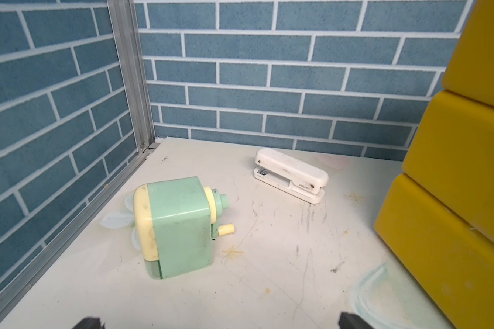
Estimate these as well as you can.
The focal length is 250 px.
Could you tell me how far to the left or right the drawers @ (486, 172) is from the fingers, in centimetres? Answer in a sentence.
The left/right displacement of the drawers @ (486, 172) relative to the tool tip is 19.0 cm to the right.

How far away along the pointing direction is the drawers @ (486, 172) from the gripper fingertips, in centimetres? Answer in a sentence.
The remaining forward travel before the fingers are even with the drawers @ (486, 172) is 9.7 cm.

